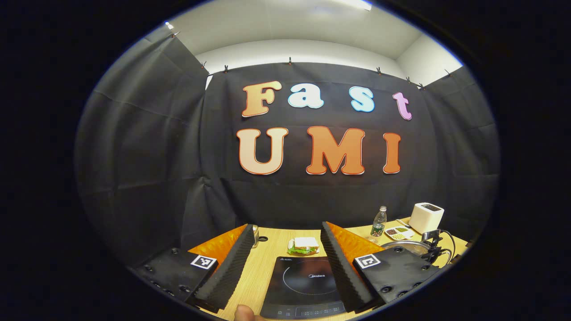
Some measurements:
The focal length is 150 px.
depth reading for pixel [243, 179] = 85.8 cm
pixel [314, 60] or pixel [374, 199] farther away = pixel [314, 60]
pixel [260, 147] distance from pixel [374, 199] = 80.7 cm
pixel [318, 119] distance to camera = 83.2 cm
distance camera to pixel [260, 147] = 86.4 cm
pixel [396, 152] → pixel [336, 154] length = 44.3 cm
